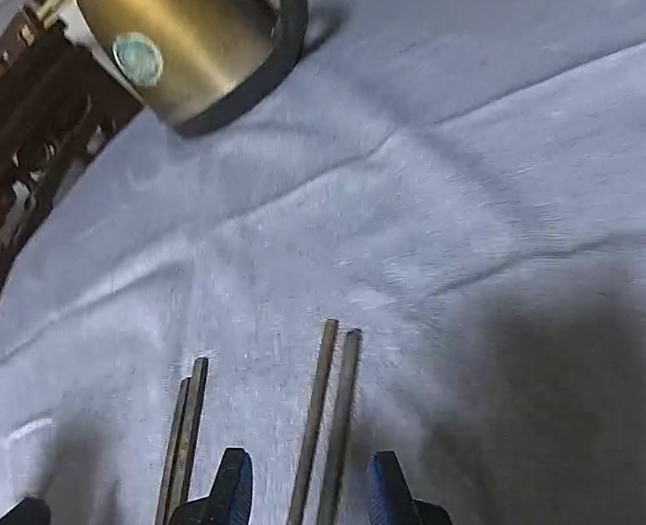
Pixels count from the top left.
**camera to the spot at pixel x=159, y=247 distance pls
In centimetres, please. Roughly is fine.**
35 centimetres

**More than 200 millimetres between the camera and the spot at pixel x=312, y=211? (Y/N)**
Y

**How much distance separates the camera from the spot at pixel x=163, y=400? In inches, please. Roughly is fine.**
10 inches

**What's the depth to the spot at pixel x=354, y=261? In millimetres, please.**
232 millimetres

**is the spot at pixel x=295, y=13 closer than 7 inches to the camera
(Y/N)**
N

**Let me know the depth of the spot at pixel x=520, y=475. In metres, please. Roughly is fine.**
0.14 metres

